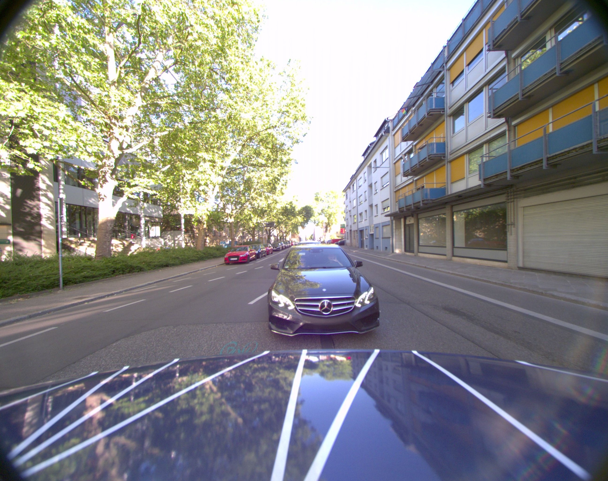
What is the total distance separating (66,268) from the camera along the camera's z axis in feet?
27.4

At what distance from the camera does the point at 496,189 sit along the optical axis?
29.6ft

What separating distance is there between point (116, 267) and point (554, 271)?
58.3 ft

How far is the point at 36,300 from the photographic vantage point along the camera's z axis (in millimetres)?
6804

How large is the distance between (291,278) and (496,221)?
65.0ft

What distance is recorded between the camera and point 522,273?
8.68 m

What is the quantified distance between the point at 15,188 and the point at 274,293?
18.9m

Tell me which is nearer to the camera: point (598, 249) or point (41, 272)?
point (598, 249)

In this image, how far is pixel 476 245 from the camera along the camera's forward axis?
16.8 metres

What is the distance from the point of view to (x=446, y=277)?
9383 mm

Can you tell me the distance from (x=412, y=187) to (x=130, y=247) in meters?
25.0

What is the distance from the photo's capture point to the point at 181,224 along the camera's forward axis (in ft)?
124

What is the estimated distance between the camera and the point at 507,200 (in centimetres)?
929

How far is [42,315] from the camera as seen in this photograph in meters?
5.51

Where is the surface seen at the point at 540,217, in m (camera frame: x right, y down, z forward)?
(8.84, -0.94, 8.02)

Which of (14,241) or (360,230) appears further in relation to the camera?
(360,230)

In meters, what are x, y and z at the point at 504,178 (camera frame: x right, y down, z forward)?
(7.33, -2.36, 7.85)

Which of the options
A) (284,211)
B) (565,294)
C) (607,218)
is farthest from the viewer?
(284,211)

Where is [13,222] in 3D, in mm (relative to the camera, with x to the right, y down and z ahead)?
(-16643, -1171, 12191)

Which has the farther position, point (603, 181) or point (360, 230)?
point (360, 230)

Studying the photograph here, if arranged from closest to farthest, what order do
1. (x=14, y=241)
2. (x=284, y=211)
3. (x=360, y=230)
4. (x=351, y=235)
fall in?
(x=14, y=241) < (x=360, y=230) < (x=284, y=211) < (x=351, y=235)

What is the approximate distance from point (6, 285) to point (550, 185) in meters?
18.2

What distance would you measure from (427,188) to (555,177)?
8.11 meters
